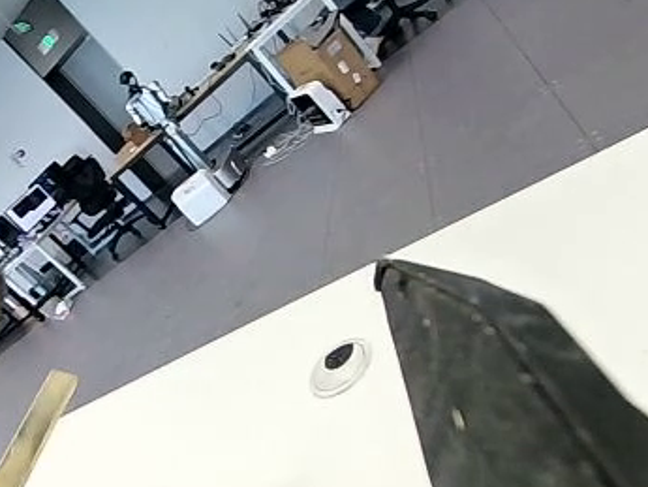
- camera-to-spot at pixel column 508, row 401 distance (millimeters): 68
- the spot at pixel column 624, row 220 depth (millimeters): 385
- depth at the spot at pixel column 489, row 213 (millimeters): 477
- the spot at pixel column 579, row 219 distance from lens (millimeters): 412
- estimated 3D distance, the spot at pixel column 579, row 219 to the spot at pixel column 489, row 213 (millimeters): 75
